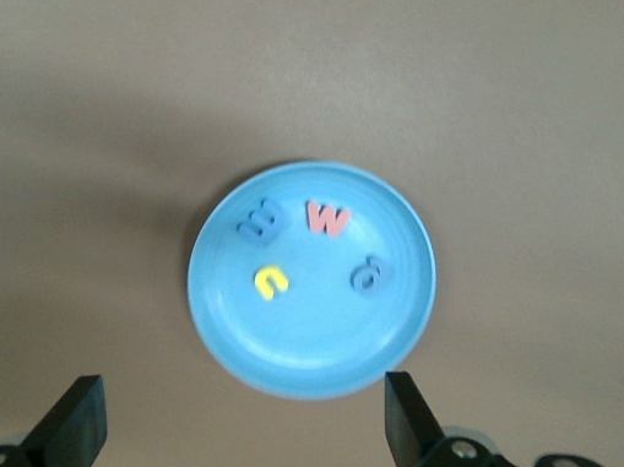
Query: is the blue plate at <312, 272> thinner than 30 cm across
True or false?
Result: True.
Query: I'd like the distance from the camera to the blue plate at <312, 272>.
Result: ~0.390 m.
